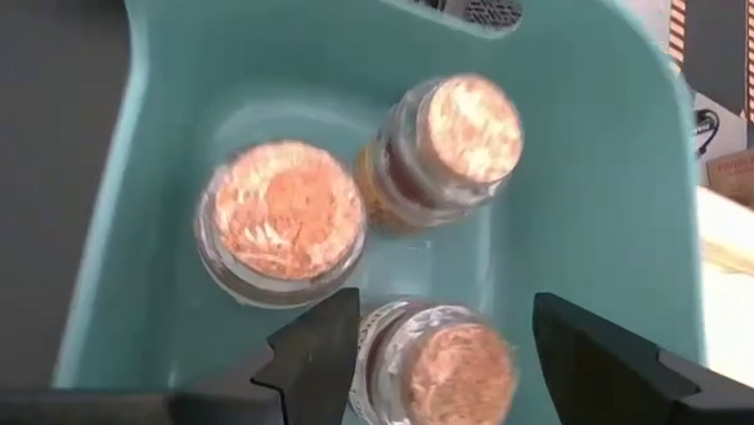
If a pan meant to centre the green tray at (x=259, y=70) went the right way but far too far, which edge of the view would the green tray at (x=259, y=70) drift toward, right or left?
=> right
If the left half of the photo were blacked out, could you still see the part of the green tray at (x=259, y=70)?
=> no
